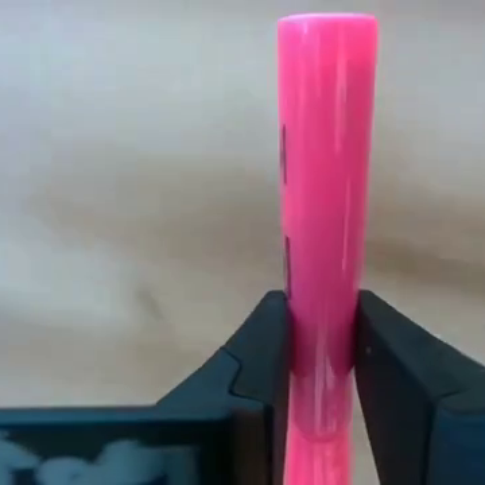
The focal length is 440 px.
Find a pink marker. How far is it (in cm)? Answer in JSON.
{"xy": [329, 41], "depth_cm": 7.7}
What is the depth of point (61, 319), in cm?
16.8
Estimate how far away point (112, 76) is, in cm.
14.8
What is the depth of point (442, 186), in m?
0.139
